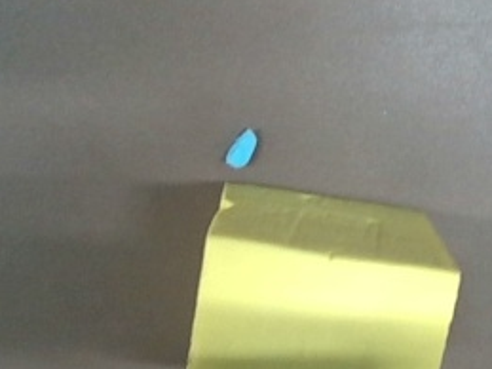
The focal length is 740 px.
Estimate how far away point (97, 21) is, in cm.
22.3
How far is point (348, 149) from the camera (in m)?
0.23
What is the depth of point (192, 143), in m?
0.23
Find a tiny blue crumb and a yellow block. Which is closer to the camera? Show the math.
Tiny blue crumb: at (240, 155), depth ≈ 22.8 cm
Yellow block: at (325, 297), depth ≈ 18.2 cm
Depths: 18.2 < 22.8
Answer: yellow block
